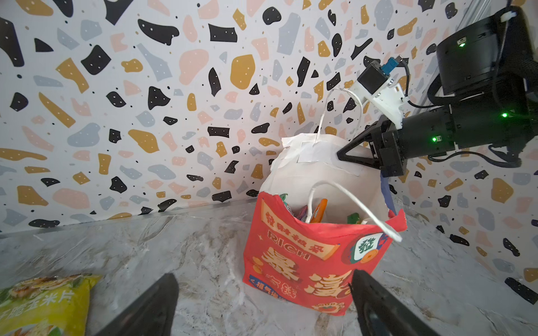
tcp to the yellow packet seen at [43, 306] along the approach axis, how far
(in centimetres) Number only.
10.1

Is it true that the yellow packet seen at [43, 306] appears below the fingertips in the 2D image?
yes

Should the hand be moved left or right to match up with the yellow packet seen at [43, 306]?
left

